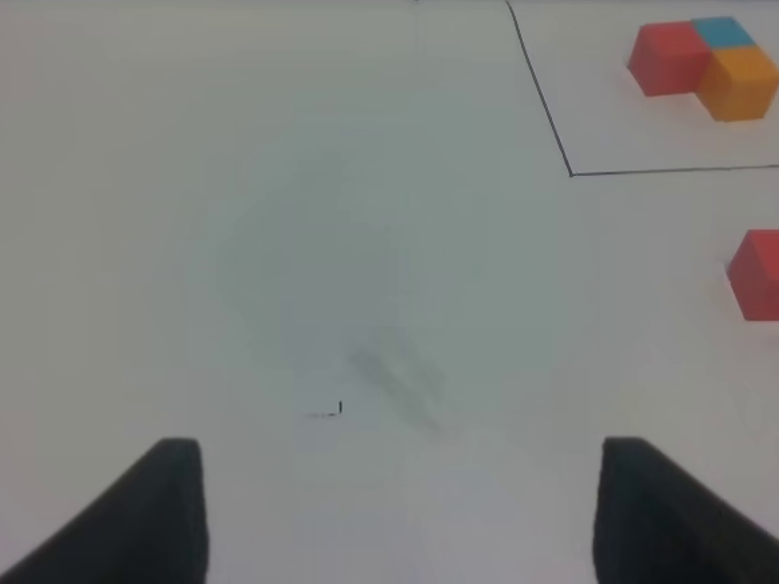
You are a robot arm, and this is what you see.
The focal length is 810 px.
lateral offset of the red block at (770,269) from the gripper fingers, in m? Probably 0.216 m to the right.
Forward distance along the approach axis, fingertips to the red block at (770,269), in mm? 326 mm in the pointing direction.
